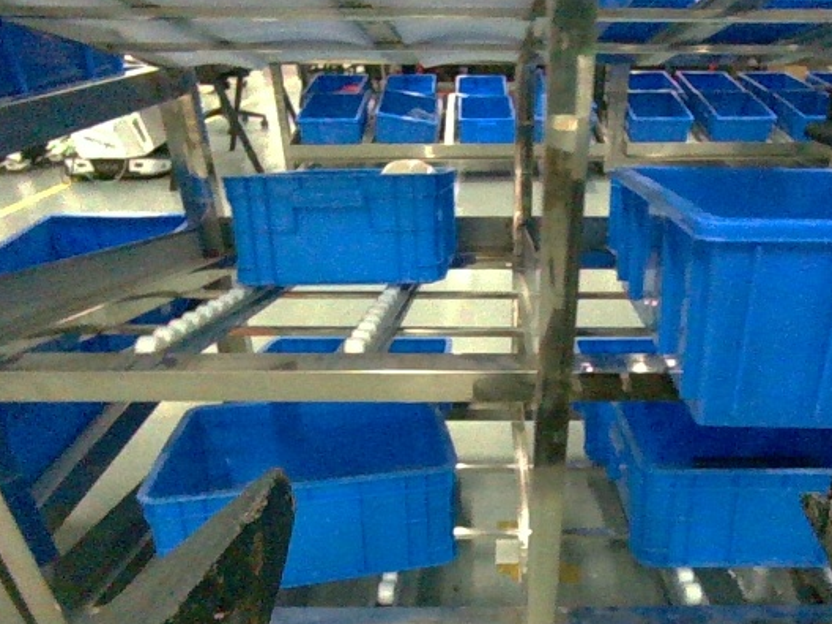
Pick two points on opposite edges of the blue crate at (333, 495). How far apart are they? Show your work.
Real span ~ 41.7 cm
Edges: (137, 495), (453, 495)
Apparent span = 453 - 137 = 316 px
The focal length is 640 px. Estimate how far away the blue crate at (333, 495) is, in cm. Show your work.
Distance from the camera = focal length * real span / apparent span = 640 * 41.7 / 316 = 84.5 cm
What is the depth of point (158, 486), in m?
0.872
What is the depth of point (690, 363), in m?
0.521
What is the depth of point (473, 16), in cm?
75.5
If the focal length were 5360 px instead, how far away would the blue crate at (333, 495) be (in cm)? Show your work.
Distance from the camera = focal length * real span / apparent span = 5360 * 41.7 / 316 = 707.3 cm
